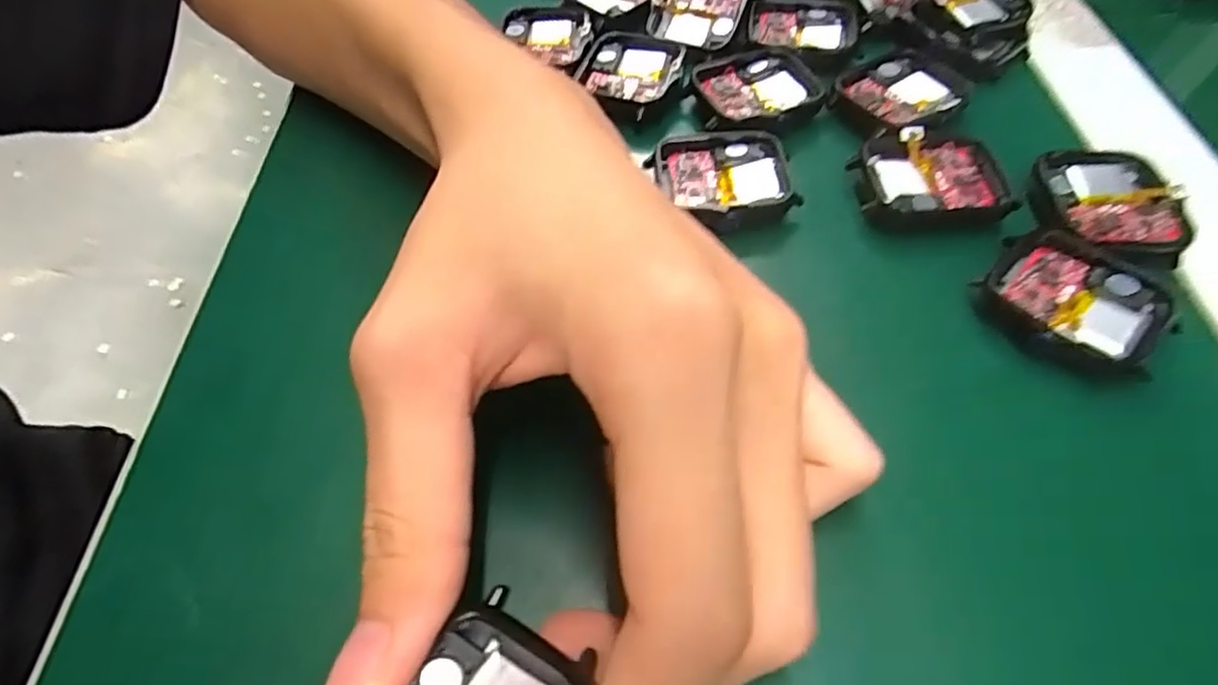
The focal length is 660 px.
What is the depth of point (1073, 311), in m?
0.181
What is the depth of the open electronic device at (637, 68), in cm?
25.6
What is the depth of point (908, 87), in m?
0.236
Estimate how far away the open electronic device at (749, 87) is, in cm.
24.4
